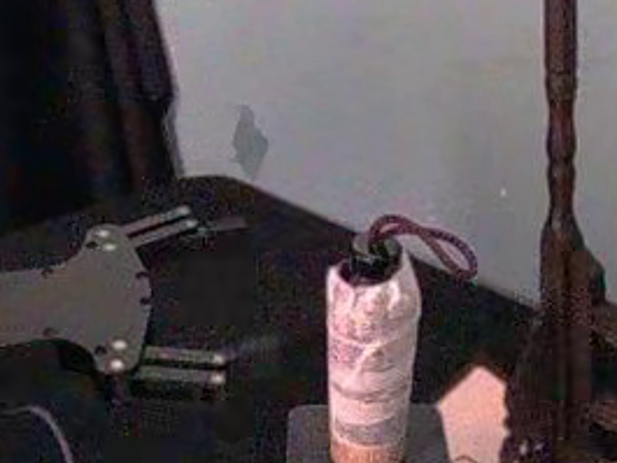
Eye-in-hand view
Q1. For this image, determine the depth of the brush handle seen at (369, 361). Round it.
A1. 5 inches.

Q2. For this image, determine the depth of the spot at pixel (294, 308). Round it.
A2. 26 inches.

Q3. For this image, determine the depth of the spot at pixel (527, 105). Round it.
A3. 23 inches.

Q4. For this image, determine the depth of the spot at pixel (478, 450). Round it.
A4. 19 inches.

Q5. For this image, determine the depth of the spot at pixel (571, 285). Round it.
A5. 16 inches.

Q6. For this image, determine the depth of the spot at pixel (403, 305). Round it.
A6. 5 inches.

